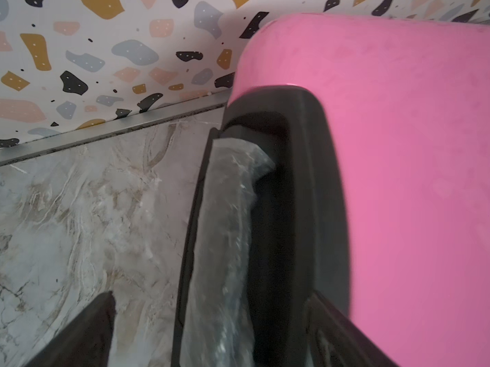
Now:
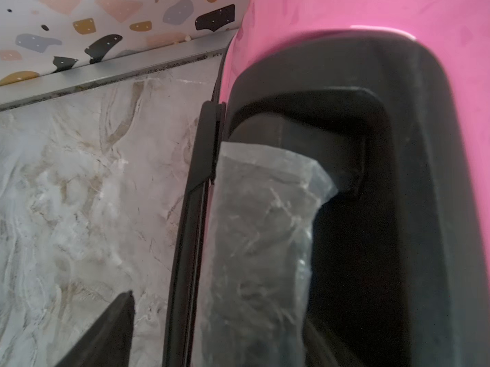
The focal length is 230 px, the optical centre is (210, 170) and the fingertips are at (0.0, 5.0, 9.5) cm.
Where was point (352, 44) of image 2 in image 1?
[276, 94]
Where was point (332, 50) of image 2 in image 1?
[266, 97]
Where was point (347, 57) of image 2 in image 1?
[273, 100]
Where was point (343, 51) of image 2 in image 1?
[271, 97]
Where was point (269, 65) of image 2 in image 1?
[239, 101]
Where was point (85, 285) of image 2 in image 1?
[124, 272]
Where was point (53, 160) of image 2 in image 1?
[110, 178]
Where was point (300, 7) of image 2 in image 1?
[259, 73]
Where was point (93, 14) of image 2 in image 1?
[146, 81]
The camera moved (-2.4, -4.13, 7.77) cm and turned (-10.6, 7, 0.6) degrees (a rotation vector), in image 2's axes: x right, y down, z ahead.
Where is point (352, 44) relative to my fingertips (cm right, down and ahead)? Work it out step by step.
In image 1: (276, 94)
Lens distortion: small
Without the rotation = (276, 94) rotated by (10.6, -7, -0.6) degrees = (249, 45)
Parallax in x = 249 − 352 = -103 px
Pixels from centre = 249 − 210 = 39 px
Depth = (focal length × move right − pixels from centre × move ahead) / parallax = (230 × (-2.4) − 39 × 7.77) / (-103) = (-552 − 303.03) / (-103) = -855.03 / (-103) = 8.3 cm
Right of the camera ≈ 5.1 cm
Down from the camera ≈ -4.3 cm
From the fingertips = (right, down, depth) − fingertips = (5.1, -4.3, 8.3) − (0.0, 5.0, 9.5) = (5.1, -9.3, -1.2) cm
Would the fingertips close on that exact spot? no
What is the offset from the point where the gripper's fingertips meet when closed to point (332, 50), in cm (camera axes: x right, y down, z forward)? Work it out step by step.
In image 1: (266, 97)
Lens distortion: small
Without the rotation = (266, 97) rotated by (10.6, -7, -0.6) degrees = (239, 48)
Parallax in x = 239 − 332 = -93 px
Pixels from centre = 239 − 210 = 29 px
Depth = (focal length × move right − pixels from centre × move ahead) / parallax = (230 × (-2.4) − 29 × 7.77) / (-93) = (-552 − 225.33) / (-93) = -777.33 / (-93) = 8.4 cm
Right of the camera ≈ 4.4 cm
Down from the camera ≈ -4.1 cm
From the fingertips = (right, down, depth) − fingertips = (4.4, -4.1, 8.4) − (0.0, 5.0, 9.5) = (4.4, -9.1, -1.1) cm
Would the fingertips close on that exact spot? no
